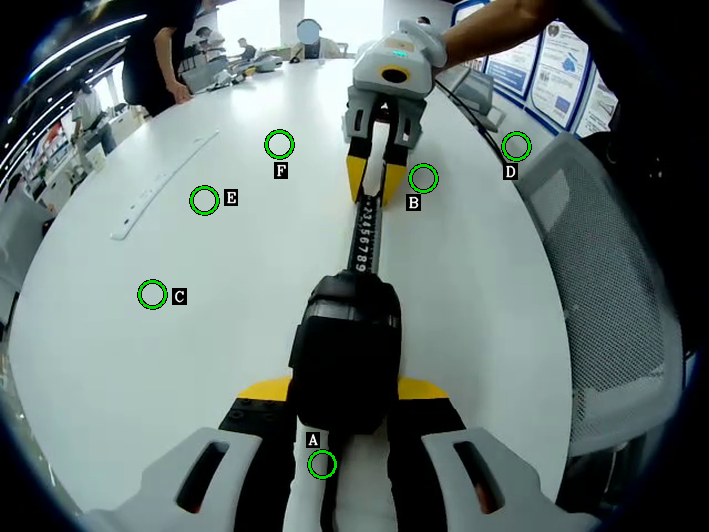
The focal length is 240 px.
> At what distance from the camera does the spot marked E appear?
252 mm
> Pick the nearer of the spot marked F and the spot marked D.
the spot marked F
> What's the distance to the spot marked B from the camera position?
291 mm
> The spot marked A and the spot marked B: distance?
333 mm
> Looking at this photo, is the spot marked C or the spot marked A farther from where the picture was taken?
the spot marked C
